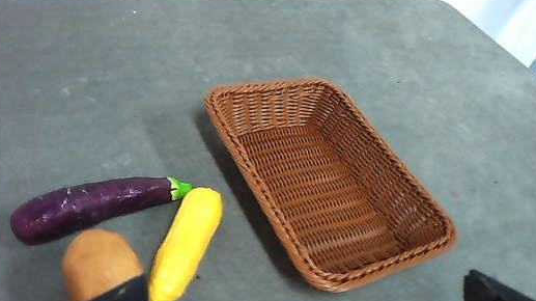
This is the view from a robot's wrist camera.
(1) Measuring each object's horizontal distance from the right edge of the image, which is farther, the yellow corn cob or the rounded orange-brown potato? Answer in JSON.
Solution: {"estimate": "the rounded orange-brown potato"}
(2) If I'm facing the camera, should I look to my left or right of the rounded orange-brown potato to find the yellow corn cob? Answer in JSON.
Solution: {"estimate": "left"}
